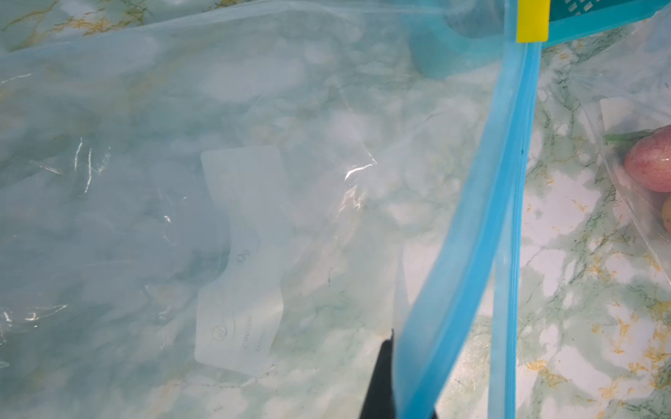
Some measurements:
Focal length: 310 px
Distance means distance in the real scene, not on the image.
From the spot at pixel (29,352) to the spot at pixel (255,59) it is 253 millimeters.
From the viewpoint of this photo, the spot at pixel (631,12) is 197 millimeters away.
The z-distance from the camera to the spot at pixel (592,257) is 277 millimeters.
